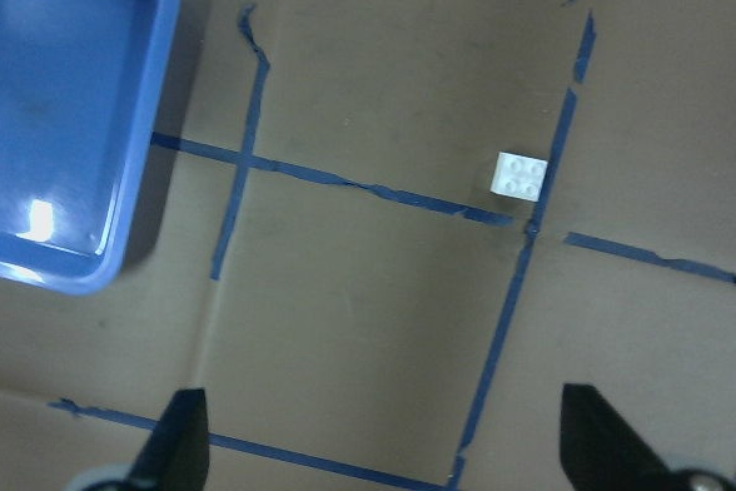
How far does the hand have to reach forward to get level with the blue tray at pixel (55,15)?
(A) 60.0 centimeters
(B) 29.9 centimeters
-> (B) 29.9 centimeters
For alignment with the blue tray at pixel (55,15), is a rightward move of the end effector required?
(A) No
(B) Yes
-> (A) No
